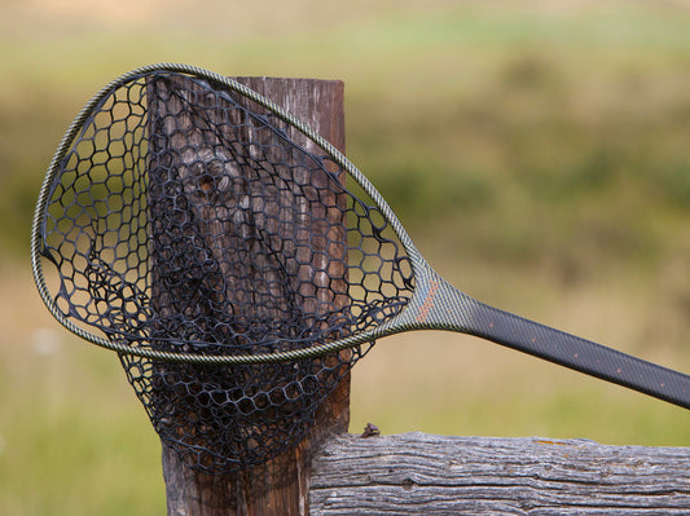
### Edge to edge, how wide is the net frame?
About 29 centimeters

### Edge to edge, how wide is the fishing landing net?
About 34 centimeters

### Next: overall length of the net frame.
About 42 centimeters

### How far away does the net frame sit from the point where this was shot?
About 86 centimeters

